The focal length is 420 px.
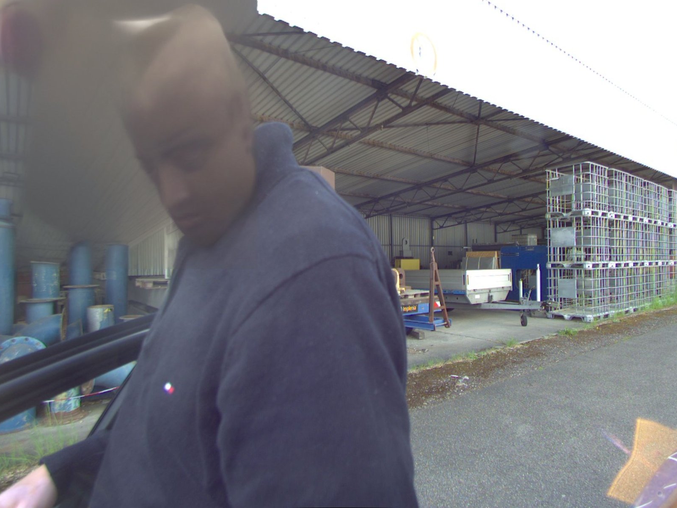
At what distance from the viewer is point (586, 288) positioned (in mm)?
10051

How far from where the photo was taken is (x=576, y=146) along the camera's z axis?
12.9 meters

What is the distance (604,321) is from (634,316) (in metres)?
1.41

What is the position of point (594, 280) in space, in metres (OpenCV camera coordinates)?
(6.66, 0.60, 9.87)

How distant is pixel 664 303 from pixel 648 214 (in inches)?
123

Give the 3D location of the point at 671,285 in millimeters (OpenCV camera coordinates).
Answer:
(11810, 1032, 13506)

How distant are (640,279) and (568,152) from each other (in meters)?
6.54

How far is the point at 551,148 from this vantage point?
49.2ft

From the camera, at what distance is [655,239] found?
1275 cm

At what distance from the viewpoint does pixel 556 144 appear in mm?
14246

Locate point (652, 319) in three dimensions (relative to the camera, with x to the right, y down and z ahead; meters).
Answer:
(7.47, 1.42, 9.07)

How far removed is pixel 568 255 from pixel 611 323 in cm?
211

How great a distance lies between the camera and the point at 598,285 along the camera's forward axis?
10796 mm

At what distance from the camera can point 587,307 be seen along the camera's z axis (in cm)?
986

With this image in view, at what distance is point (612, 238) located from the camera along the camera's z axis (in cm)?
1058

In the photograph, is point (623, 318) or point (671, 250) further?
point (671, 250)

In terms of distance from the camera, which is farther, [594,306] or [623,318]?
[594,306]

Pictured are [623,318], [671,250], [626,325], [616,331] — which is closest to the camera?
[616,331]

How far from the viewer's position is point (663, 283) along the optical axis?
41.3 ft

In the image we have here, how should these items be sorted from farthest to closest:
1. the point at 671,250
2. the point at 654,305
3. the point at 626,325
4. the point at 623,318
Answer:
the point at 671,250
the point at 654,305
the point at 623,318
the point at 626,325

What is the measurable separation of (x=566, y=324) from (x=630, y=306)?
9.48 feet

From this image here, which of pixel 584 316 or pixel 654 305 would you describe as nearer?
pixel 584 316

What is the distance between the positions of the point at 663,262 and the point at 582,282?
4696 millimetres
